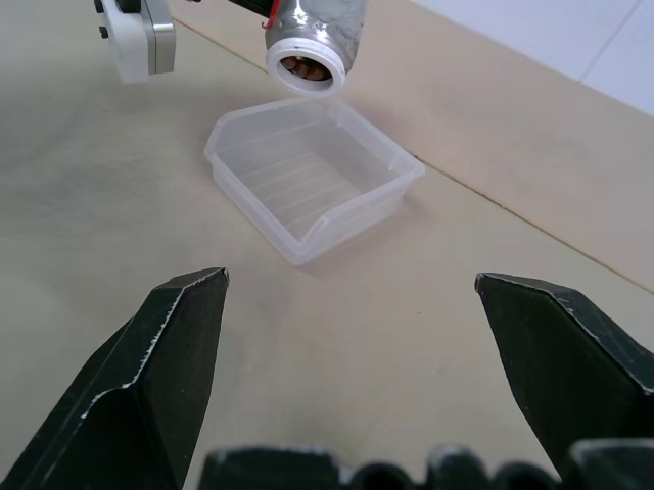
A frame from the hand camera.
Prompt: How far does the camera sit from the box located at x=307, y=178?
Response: Approximately 28.5 cm.

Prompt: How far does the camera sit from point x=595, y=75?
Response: Approximately 58.1 cm.

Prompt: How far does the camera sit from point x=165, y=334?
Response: Approximately 6.5 cm.

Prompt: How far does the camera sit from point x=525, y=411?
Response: Approximately 8.0 cm.

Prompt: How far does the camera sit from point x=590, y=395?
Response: Approximately 6.4 cm.

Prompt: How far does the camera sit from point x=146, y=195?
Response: Approximately 24.2 cm.

